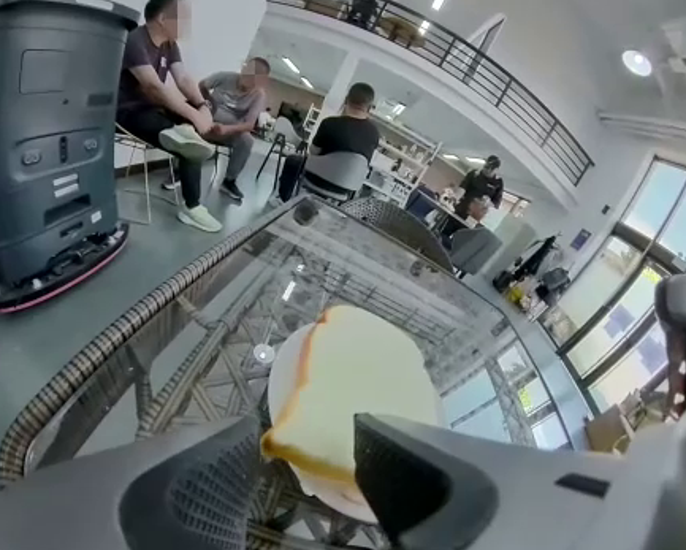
Between the spot at x=377, y=168 and the spot at x=80, y=320, the one that comes first in depth is the spot at x=80, y=320.
Measured from the camera, the spot at x=170, y=270 is 3.2 ft away.
Seen from the camera, the spot at x=268, y=81 lies at a depth of 22.8 ft.
From where the picture was taken, the spot at x=485, y=208 is about 7.1 ft away.
The distance between the lens and the spot at x=463, y=236 is 6.4 ft.
The distance separating the spot at x=268, y=81 and the spot at x=320, y=227 is roughly 31.7 ft.
The spot at x=320, y=227 lies at roughly 1.4 ft from the camera.
